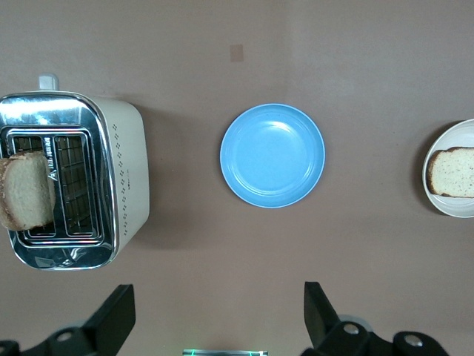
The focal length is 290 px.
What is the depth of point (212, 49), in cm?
52.2
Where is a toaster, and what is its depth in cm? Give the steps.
Pixel: (89, 137)
Edge pixels: (67, 92), (83, 269)
Size in the image = sqrt((83 - 67)**2 + (269 - 92)**2) = 178 px
True size ~ 24.6 cm
Depth = focal length * true size / size in the image = 290 * 24.6 / 178 = 40.1 cm
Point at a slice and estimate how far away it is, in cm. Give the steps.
Pixel: (449, 178)
Edge pixels: (450, 148), (450, 196)
Size in the image = 196 - 148 = 48 px
True size ~ 9.6 cm
Depth = focal length * true size / size in the image = 290 * 9.6 / 48 = 58.0 cm
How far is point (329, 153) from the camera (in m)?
0.57
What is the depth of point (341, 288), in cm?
63.1
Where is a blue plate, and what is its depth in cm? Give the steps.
Pixel: (272, 148)
Edge pixels: (220, 156), (324, 156)
Size in the image = 324 - 220 = 104 px
True size ~ 19.8 cm
Depth = focal length * true size / size in the image = 290 * 19.8 / 104 = 55.2 cm
